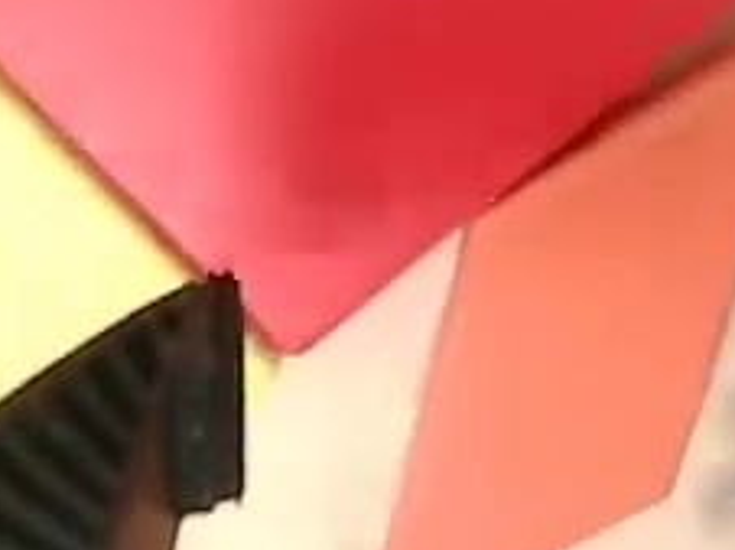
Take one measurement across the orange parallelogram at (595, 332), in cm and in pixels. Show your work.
Actual size ≈ 2.6 cm
Edge pixels: (454, 284), (710, 371)
Size in the image = √((710 - 454)² + (371 - 284)²) = 270 px
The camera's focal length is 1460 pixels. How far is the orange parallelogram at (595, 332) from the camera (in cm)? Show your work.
Depth = focal length · actual size / size in the image = 1460 · 2.6 / 270 = 14.1 cm
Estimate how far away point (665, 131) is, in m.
0.14
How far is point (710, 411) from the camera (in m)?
0.15
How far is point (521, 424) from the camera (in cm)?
14.4
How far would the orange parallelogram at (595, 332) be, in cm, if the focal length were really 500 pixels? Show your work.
Depth = focal length · actual size / size in the image = 500 · 2.6 / 270 = 4.8 cm
